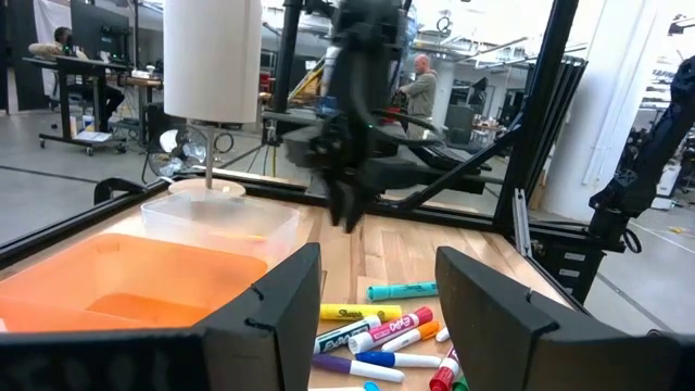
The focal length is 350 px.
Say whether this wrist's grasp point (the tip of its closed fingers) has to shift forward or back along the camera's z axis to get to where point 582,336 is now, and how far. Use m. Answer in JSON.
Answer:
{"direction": "back", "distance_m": 0.053}

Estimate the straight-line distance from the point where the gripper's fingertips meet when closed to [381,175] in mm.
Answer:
218

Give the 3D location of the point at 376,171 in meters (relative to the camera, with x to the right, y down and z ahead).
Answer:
(0.023, -0.025, 0.322)

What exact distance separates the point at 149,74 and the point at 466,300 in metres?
4.29

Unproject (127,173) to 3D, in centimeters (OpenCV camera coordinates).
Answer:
(-187.1, -21.4, 292.7)

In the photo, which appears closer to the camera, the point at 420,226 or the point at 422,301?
the point at 422,301

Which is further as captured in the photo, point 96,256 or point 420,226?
point 420,226

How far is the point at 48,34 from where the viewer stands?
3447 mm

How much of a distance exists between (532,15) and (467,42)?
2.380ft

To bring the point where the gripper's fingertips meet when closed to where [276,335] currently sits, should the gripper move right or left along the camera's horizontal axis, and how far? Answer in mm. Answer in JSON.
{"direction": "left", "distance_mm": 23}

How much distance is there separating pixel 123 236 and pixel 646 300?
9.053 feet

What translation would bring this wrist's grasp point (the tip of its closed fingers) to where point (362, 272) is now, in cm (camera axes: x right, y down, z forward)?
(0.6, 8.2, 37.6)

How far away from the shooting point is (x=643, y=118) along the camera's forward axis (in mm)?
3389

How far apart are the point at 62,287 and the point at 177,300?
0.340 ft

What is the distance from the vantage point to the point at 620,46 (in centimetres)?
303.6

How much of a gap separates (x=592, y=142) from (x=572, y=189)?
18.71 inches

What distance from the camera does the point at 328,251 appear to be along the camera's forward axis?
528 millimetres

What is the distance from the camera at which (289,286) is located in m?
0.08

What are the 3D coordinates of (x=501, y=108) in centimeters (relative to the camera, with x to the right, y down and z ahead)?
(181.9, -109.6, 423.0)

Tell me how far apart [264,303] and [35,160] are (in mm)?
3895

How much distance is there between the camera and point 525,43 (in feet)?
13.10

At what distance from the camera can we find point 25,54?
3.50 metres

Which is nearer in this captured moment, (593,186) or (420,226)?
(420,226)

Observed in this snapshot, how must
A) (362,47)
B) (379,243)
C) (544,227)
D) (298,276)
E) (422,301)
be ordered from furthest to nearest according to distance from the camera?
(544,227), (379,243), (422,301), (362,47), (298,276)

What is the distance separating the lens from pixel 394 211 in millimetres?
734

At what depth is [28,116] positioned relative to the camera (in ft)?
12.26

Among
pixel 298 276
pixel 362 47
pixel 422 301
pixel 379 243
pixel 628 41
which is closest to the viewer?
pixel 298 276
